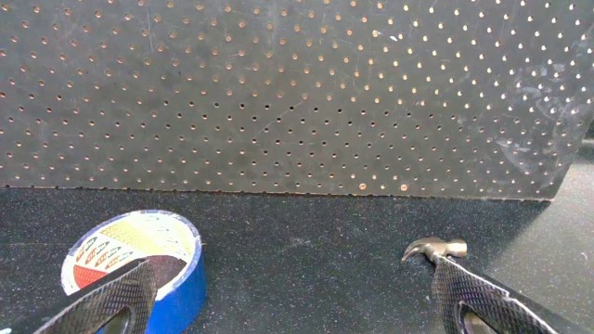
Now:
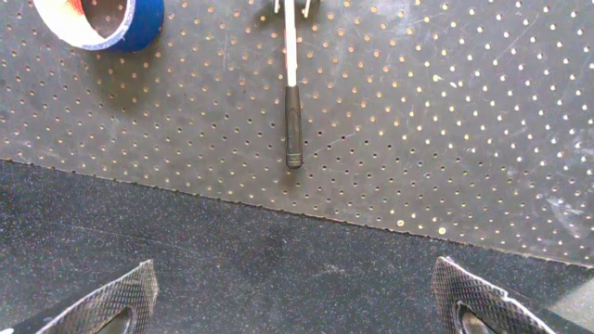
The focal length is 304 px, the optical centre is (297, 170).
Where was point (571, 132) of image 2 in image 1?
[511, 72]
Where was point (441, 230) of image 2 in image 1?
[403, 187]
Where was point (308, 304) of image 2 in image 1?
[276, 280]
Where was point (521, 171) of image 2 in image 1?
[469, 117]
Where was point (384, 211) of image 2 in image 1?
[345, 176]
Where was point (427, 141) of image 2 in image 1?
[376, 100]
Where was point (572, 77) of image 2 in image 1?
[505, 17]
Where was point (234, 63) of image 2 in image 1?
[162, 43]
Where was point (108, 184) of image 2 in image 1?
[49, 193]
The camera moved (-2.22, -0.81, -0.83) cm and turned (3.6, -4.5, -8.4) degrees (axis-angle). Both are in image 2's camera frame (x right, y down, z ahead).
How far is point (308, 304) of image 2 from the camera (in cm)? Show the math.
Match in image 1: (276, 280)
Lens distortion: small
With the camera's turn undone = (276, 280) rotated by (-3.6, 4.5, 8.4) degrees = (282, 299)
Disparity in x = 282 - 308 = -26 px
Pixels from centre = 282 - 297 = -15 px
Depth = (focal length * move right - pixels from centre * move ahead) / disparity = (304 * (-2.22) - (-15) * (-0.83)) / (-26) = (-674.88 - 12.45) / (-26) = -687.33 / (-26) = 26.4 cm
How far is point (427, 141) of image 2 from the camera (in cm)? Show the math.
Match in image 1: (376, 100)
Lens distortion: small
With the camera's turn undone = (376, 100) rotated by (-3.6, 4.5, 8.4) degrees = (409, 132)
Disparity in x = 409 - 427 = -18 px
Pixels from centre = 409 - 297 = 112 px
Depth = (focal length * move right - pixels from centre * move ahead) / disparity = (304 * (-2.22) - 112 * (-0.83)) / (-18) = (-674.88 - (-92.96)) / (-18) = -581.92 / (-18) = 32.3 cm
